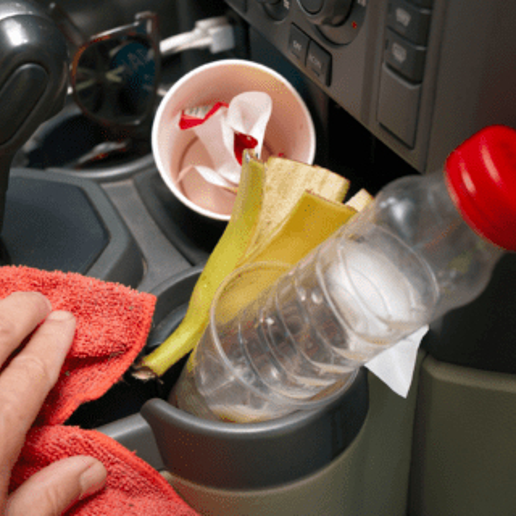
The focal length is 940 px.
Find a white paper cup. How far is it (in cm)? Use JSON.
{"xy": [224, 89], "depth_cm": 52.8}
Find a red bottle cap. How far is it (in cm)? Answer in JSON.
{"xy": [507, 187], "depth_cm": 30.8}
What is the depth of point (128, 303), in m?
0.415
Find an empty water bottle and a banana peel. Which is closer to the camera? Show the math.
Empty water bottle: pixel (370, 281), depth ≈ 36.8 cm
Banana peel: pixel (262, 236), depth ≈ 42.3 cm
Comparison: 36.8 < 42.3
Closer to the camera: empty water bottle
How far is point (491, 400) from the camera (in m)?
0.418
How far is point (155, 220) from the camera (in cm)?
54.4
